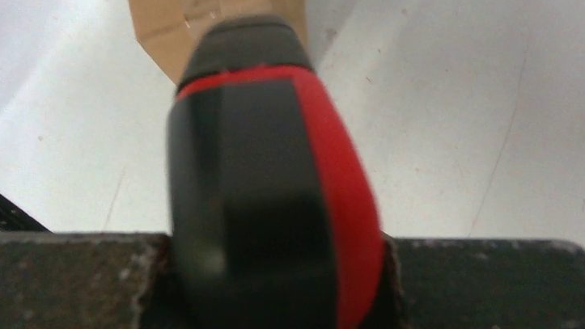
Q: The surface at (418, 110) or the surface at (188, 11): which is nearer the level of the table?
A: surface at (418, 110)
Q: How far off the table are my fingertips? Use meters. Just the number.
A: 0.129
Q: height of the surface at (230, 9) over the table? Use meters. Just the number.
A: 0.110
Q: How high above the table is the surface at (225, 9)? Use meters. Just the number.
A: 0.111
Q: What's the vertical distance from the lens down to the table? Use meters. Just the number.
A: 0.277
